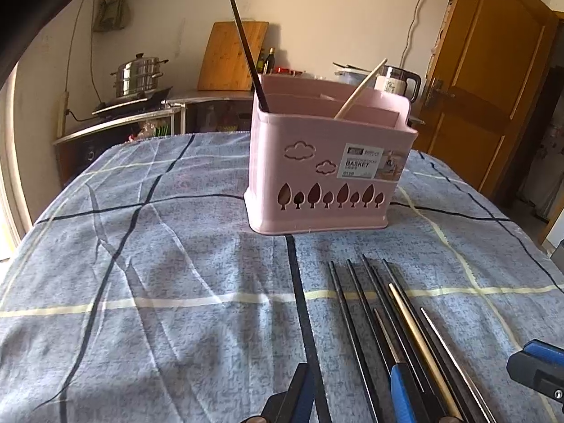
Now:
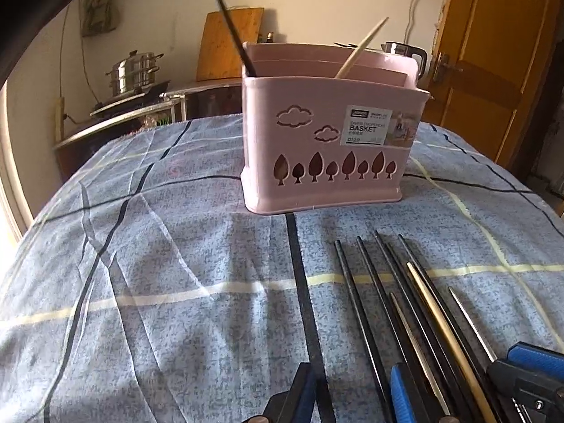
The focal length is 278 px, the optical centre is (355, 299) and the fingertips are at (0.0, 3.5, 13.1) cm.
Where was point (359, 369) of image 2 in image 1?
[348, 367]
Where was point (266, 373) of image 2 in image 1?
[271, 367]
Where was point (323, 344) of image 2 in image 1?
[318, 347]
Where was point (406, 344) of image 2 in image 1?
[386, 350]
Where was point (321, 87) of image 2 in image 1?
[323, 126]
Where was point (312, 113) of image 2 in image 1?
[315, 148]
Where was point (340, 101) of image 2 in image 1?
[339, 139]
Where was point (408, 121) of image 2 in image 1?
[396, 158]
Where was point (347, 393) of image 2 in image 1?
[338, 385]
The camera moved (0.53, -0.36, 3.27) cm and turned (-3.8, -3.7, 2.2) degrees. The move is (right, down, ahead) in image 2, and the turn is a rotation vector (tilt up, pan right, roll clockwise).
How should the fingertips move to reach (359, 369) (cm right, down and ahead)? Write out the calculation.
In image 1: (348, 367)
Lens distortion: small
With the camera's turn undone = (348, 367) rotated by (3.8, 3.7, -2.2) degrees = (368, 348)
Parallax in y = 348 - 369 = -21 px
Pixels from centre = 348 - 299 = 49 px
Depth = (focal length * move down - pixels from centre * move ahead) / parallax = (278 * (-0.36) - 49 * 3.27) / (-21) = (-100.08 - 160.23) / (-21) = -260.31 / (-21) = 12.4 cm
Right of the camera = (x - centre x) * depth / focal length = (359 - 355) * 12.4 / 278 = 0.2 cm
Down from the camera = (y - centre y) * depth / focal length = (369 - 299) * 12.4 / 278 = 3.1 cm
Offset = (right, down, depth) - fingertips = (0.2, 3.1, 12.4) - (0.0, 3.5, 13.1) = (0.2, -0.4, -0.7) cm
Between the fingers? yes
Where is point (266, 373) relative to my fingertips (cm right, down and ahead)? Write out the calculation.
In image 1: (271, 367)
Lens distortion: small
With the camera's turn undone = (271, 367) rotated by (3.8, 3.7, -2.2) degrees = (293, 349)
Parallax in x = 293 - 266 = 27 px
Pixels from centre = 293 - 355 = -62 px
Depth = (focal length * move right - pixels from centre * move ahead) / parallax = (278 * 0.53 - (-62) * 3.27) / 27 = (147.34 - (-202.74)) / 27 = 350.08 / 27 = 13.0 cm
Right of the camera ~ -4.4 cm
Down from the camera ~ 3.7 cm
Offset = (right, down, depth) - fingertips = (-4.4, 3.7, 13.0) - (0.0, 3.5, 13.1) = (-4.4, 0.2, -0.1) cm
Between the fingers? maybe
